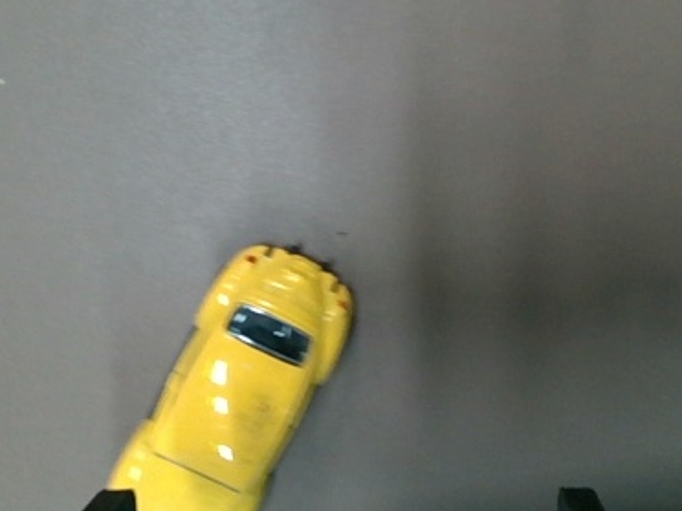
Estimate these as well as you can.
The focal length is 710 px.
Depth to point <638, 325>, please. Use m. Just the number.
0.243
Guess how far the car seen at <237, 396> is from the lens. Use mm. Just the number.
212
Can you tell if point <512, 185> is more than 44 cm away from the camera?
No.
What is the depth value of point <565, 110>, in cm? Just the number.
23.0
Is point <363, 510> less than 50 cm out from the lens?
Yes.
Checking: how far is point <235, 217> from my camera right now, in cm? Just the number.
23.9
